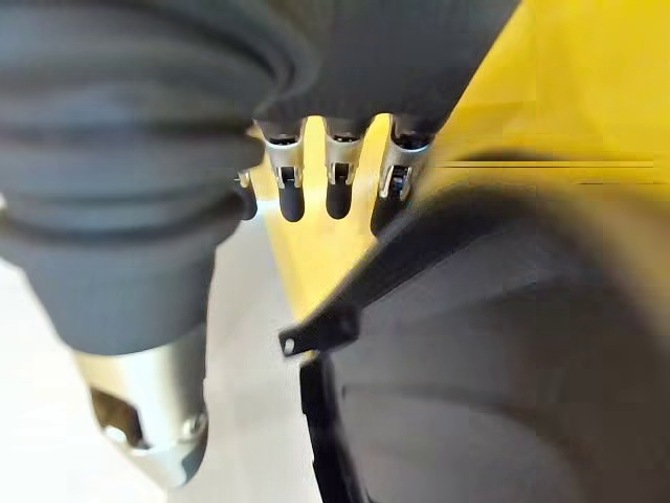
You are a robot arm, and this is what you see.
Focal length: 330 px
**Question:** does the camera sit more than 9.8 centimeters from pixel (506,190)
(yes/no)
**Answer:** Yes

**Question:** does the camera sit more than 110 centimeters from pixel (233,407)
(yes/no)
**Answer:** No

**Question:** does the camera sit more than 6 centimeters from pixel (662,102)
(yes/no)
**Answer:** Yes

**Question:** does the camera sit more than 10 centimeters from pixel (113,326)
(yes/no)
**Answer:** No

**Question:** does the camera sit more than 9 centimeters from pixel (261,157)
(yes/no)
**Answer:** No

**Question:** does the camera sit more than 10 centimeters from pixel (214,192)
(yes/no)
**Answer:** No

